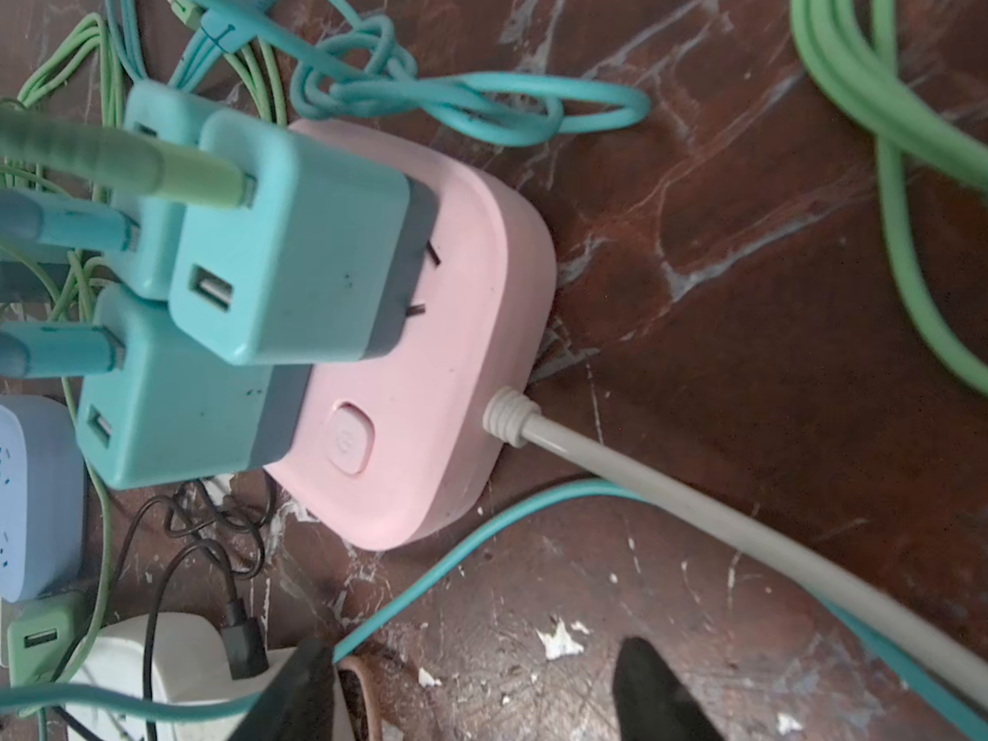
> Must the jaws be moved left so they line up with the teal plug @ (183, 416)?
yes
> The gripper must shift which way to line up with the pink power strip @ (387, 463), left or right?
left
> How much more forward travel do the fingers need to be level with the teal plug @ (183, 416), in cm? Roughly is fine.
approx. 4 centimetres
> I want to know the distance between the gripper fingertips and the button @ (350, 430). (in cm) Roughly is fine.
approx. 6 centimetres
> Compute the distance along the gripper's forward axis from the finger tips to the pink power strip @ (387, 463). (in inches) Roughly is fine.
approx. 2 inches
